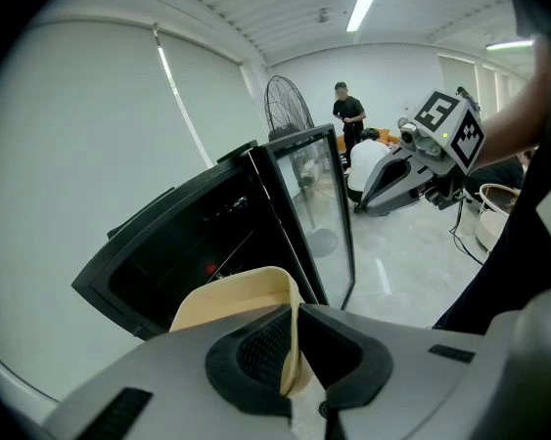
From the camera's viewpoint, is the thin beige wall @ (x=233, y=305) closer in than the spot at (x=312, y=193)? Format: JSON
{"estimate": true}
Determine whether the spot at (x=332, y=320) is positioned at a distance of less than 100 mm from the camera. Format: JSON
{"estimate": true}
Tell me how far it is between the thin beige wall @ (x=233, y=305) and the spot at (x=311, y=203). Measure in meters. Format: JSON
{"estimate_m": 0.403}
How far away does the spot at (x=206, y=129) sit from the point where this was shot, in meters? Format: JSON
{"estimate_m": 1.300}
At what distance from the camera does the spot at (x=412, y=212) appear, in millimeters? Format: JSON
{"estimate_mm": 1253}
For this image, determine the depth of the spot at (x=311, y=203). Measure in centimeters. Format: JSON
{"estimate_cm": 48.6}
